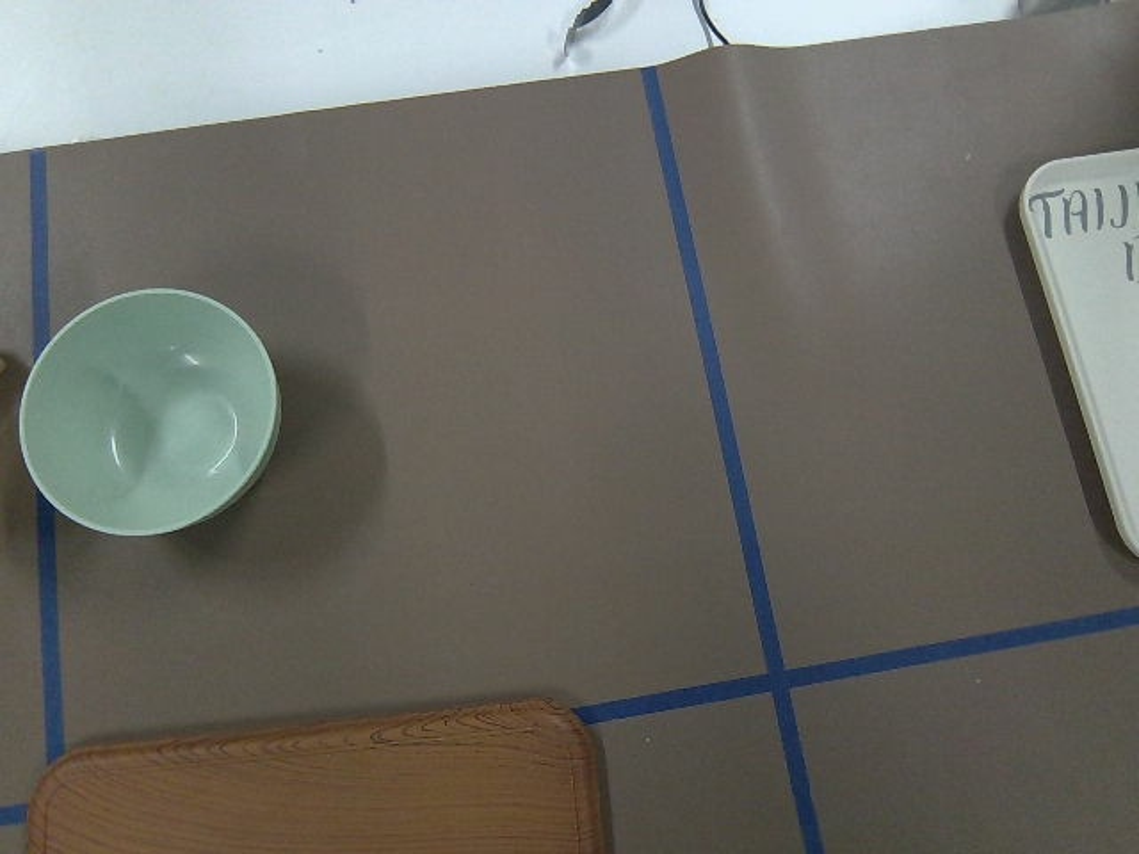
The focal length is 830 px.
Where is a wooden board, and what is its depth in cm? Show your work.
Position in the image: (492, 778)
Opposite edges: (43, 780), (596, 776)
Size in pixels = √((596 - 43)² + (780 - 776)²) = 553 px
True size ≈ 29.2 cm
Depth = focal length · true size / size in pixels = 830 · 29.2 / 553 = 43.8 cm
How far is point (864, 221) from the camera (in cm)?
53.0
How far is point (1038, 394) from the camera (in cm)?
50.5
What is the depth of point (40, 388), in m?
0.438
